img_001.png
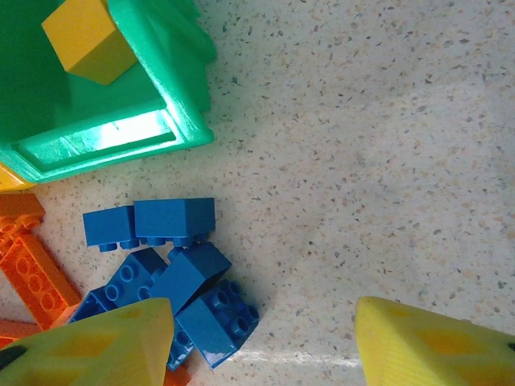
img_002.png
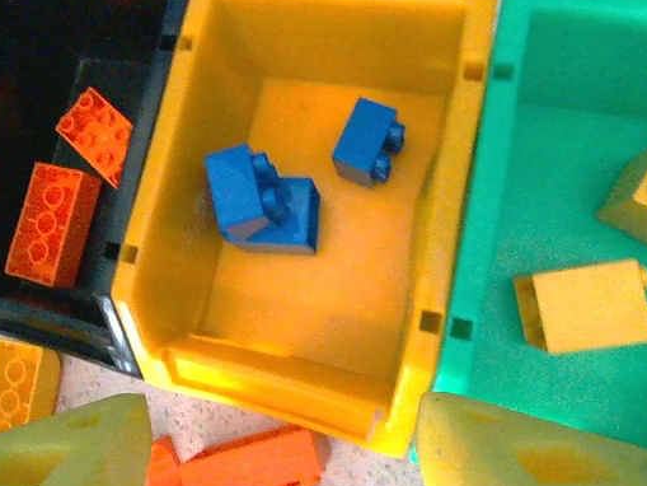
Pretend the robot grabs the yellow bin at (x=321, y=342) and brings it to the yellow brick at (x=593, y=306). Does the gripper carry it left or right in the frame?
Right
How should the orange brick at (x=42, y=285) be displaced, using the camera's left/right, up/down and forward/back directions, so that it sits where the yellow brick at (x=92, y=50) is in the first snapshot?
Right 5.8 cm, up 13.9 cm and back 4.5 cm
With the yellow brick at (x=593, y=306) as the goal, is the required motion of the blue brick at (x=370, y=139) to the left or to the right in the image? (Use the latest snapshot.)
Right
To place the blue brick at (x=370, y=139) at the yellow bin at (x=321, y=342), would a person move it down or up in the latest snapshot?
Down
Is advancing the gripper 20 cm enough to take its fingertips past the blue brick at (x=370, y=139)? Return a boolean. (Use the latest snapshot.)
True
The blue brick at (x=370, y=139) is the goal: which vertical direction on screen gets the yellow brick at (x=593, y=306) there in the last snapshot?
Up
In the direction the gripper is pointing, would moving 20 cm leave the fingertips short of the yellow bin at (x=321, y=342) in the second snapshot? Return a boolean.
False
